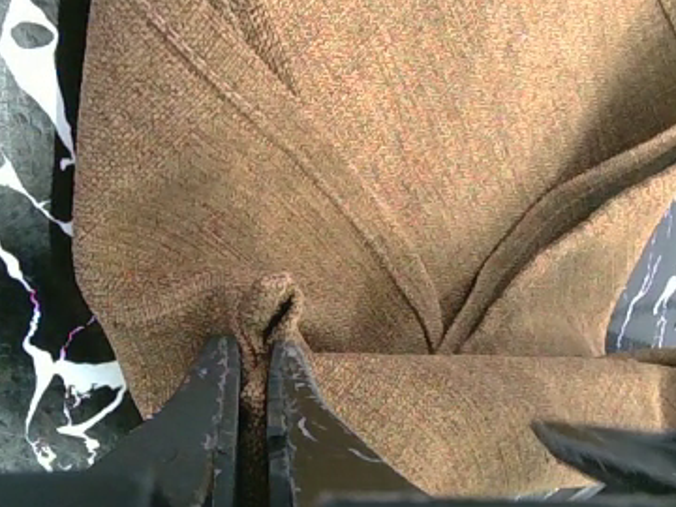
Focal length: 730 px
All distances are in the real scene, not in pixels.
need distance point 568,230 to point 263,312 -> 14.1 centimeters
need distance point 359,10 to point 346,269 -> 6.3 centimeters
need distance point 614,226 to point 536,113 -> 5.5 centimeters
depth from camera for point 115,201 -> 13.4 centimeters
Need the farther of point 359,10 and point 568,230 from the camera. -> point 568,230
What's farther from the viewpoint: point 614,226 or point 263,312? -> point 614,226
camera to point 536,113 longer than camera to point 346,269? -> yes
